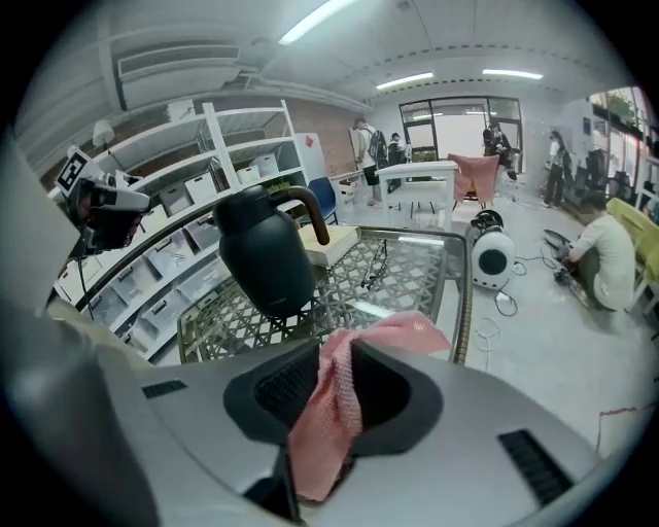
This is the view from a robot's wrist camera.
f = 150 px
Q: So how much further back is point (303, 287) than the kettle at pixel (262, 257), then?
A: 5.5cm
Q: What's the distance to point (471, 215) from the camera position?
A: 181.1cm
Q: depth from camera for point (254, 320)
A: 29.9cm
Q: Estimate how far from the lens point (383, 309) is.
A: 25.2cm
Q: Which object lies further away from the lens, point (275, 284) or point (443, 268)?
A: Point (443, 268)
Q: Measure how far the kettle at pixel (262, 257) and point (303, 287) are from each other.
A: 8.8cm
Q: What's the z-distance of point (420, 215) from the camera?
A: 212.9cm
